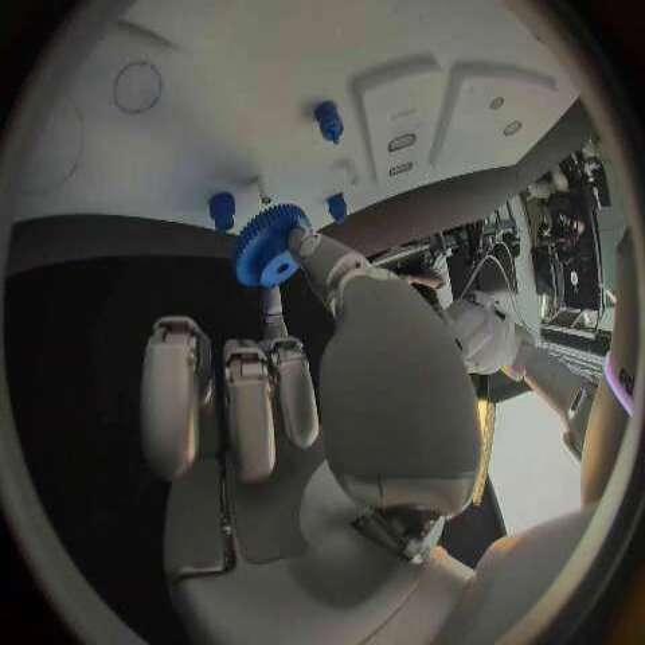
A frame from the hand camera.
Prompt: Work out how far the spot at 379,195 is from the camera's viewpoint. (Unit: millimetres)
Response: 205

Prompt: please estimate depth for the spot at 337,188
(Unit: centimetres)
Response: 17.3

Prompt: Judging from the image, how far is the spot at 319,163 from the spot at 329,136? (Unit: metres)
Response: 0.047

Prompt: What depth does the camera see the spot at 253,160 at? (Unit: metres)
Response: 0.104

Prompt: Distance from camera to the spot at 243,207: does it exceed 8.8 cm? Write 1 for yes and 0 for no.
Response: 1

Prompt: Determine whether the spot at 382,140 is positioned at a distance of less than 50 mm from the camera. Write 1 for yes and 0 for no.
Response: 0

